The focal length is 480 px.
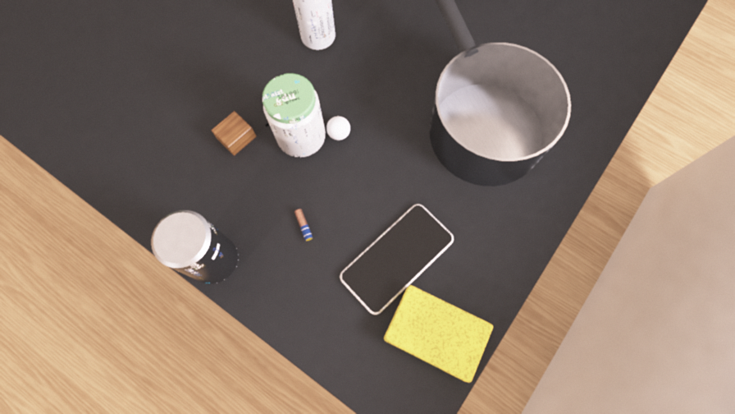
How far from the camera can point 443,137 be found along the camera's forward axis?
2.034ft

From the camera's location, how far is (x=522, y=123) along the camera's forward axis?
0.70m

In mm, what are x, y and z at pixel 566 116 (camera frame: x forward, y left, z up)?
(603, -250, 114)

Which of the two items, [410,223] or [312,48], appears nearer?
[410,223]

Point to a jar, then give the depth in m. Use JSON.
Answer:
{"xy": [294, 114], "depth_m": 0.583}

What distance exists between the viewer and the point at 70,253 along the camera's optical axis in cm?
128.6

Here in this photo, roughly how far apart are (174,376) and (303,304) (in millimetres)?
746

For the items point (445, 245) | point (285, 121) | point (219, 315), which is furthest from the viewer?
point (219, 315)

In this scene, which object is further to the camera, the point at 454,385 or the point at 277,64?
the point at 277,64

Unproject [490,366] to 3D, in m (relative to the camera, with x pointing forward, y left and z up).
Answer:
(1.185, -0.303, -0.395)

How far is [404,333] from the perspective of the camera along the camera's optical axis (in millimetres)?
583

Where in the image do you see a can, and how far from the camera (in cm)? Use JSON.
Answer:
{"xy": [194, 247], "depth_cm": 52.4}

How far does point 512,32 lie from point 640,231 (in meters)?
0.70

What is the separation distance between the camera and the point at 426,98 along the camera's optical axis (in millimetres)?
716

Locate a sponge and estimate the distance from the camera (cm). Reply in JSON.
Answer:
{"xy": [439, 333], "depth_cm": 58.3}

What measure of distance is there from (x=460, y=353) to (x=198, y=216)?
13.61 inches

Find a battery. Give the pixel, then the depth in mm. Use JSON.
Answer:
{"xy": [303, 224], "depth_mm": 647}

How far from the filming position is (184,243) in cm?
52.6

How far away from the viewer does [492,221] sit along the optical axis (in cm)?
65.6

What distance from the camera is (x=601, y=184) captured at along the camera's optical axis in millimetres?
1328

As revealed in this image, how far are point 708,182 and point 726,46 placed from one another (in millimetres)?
758
